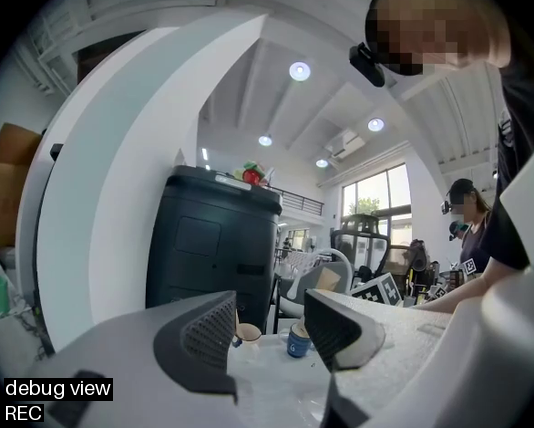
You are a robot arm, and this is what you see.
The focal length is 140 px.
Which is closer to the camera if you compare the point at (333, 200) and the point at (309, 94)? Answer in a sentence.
In this photo, of the point at (333, 200) and the point at (309, 94), the one closer to the camera is the point at (309, 94).

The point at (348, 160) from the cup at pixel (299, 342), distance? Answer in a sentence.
In the real scene, the point at (348, 160) and the cup at pixel (299, 342) are separated by 6.73 m, point to point.

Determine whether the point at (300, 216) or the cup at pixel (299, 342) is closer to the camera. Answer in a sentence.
Comparing the point at (300, 216) with the cup at pixel (299, 342), the nearer to the camera is the cup at pixel (299, 342).

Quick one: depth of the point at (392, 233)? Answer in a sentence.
From where the picture was taken, the point at (392, 233) is about 3.81 m away.

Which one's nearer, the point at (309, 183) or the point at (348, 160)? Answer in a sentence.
Looking at the point at (309, 183) and the point at (348, 160), what sits nearer the lens is the point at (348, 160).

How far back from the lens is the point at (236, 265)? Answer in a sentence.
From the viewpoint of this photo, the point at (236, 265) is 0.49 m away.

